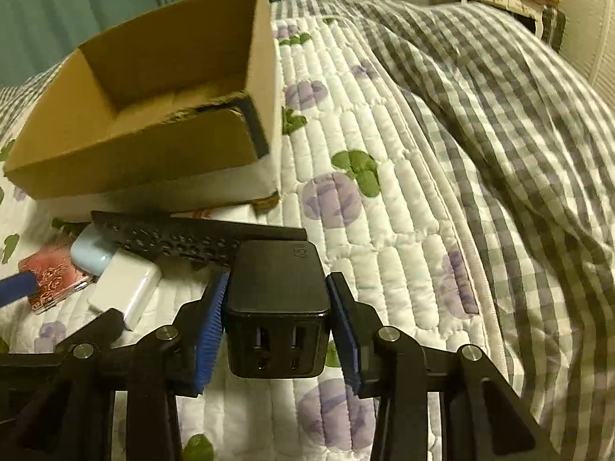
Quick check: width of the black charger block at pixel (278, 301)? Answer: 4 cm.
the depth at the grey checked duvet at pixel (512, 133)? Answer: 16 cm.
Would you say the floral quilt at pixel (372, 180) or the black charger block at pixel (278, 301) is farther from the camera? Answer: The floral quilt.
